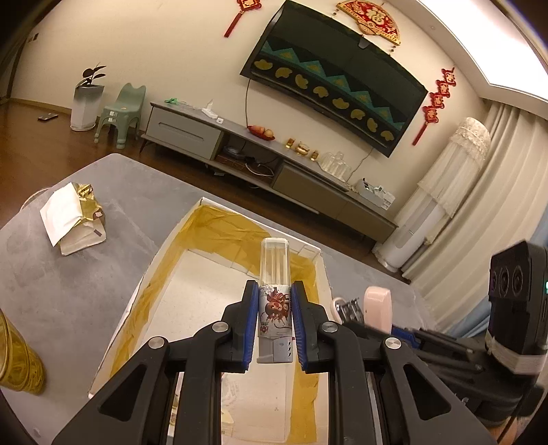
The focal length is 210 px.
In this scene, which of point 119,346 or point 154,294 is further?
point 154,294

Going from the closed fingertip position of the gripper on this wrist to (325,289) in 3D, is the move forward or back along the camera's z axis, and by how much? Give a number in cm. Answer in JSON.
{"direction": "forward", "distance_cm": 16.2}

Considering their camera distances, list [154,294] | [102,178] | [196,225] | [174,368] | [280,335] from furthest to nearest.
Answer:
1. [102,178]
2. [196,225]
3. [154,294]
4. [280,335]
5. [174,368]

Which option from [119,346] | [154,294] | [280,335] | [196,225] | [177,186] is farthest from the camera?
[177,186]

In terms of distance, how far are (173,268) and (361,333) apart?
0.943 ft

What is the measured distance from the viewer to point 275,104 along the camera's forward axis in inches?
58.39

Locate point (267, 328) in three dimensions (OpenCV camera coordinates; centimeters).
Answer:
(-0.3, 5.2, 10.5)

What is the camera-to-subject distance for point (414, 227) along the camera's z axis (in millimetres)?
1621

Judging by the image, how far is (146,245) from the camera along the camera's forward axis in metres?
0.334

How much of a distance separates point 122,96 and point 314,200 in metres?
1.925

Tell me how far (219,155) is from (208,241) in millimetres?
1289

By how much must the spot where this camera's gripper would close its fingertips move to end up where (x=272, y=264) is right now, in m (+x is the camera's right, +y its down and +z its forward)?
(-0.001, -0.015, -0.002)

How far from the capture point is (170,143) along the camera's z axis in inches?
53.12

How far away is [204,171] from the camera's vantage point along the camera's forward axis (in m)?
1.637

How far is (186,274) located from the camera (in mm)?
333

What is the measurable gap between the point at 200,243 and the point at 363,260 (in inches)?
66.02

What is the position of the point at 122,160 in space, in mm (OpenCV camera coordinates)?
(-451, -212, 480)

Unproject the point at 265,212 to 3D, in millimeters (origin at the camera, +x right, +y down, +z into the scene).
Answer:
(-61, -144, 1577)

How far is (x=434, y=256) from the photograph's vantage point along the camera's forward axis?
5.348 feet

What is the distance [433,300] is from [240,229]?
79.00 inches

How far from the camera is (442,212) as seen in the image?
1.463 meters

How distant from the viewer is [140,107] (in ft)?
4.352

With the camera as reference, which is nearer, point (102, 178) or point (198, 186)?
point (102, 178)

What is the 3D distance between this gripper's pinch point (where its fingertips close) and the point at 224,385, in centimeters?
20.3

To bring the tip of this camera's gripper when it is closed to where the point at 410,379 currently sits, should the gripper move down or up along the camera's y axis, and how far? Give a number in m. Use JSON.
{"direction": "down", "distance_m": 0.017}

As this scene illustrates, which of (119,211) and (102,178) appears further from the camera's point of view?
(102,178)

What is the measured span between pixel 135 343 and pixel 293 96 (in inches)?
66.46
